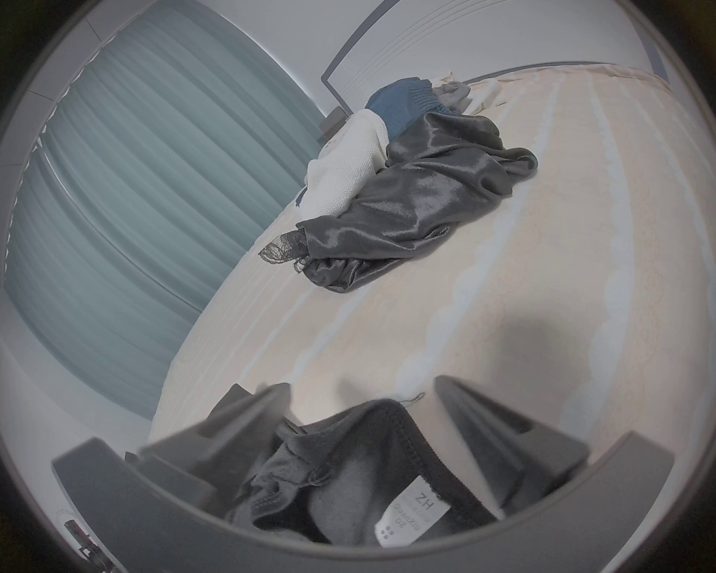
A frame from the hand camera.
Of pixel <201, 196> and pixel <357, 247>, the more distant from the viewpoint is pixel <201, 196>.
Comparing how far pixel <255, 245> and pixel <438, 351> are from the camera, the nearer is pixel <438, 351>.
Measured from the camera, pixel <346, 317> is 15.3 cm away.
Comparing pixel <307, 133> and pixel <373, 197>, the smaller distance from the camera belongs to pixel <373, 197>.
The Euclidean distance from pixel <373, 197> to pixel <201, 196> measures 142.6 cm.
